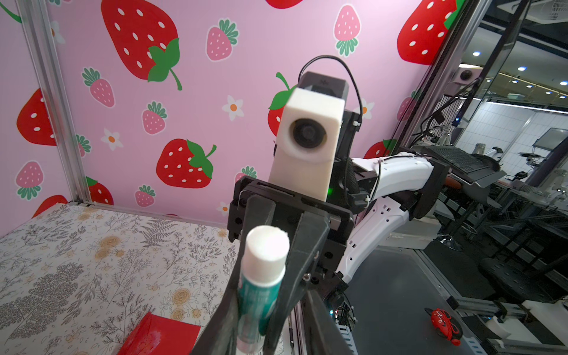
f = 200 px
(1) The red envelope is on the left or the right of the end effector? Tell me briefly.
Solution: My answer: left.
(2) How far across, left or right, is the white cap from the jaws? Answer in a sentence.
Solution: I'd say 0.005 m left.
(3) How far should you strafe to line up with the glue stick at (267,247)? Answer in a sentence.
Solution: It comes to 0.004 m left.
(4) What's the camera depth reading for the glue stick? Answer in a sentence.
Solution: It's 0.078 m away.
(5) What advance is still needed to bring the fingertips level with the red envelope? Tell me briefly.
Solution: Approx. 0.158 m.
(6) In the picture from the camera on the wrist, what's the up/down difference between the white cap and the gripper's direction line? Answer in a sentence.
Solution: Offset is 0.027 m up.
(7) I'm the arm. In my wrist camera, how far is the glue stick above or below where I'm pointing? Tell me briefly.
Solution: Just 0.032 m up.
